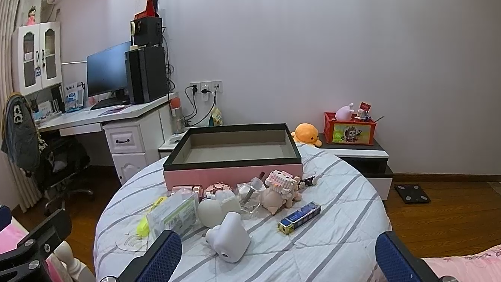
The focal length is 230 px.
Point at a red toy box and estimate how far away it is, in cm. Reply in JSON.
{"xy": [349, 132], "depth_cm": 145.0}
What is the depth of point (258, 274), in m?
0.274
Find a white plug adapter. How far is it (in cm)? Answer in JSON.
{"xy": [229, 237], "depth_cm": 28.7}
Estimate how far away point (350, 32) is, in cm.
134.9
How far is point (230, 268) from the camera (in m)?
0.282
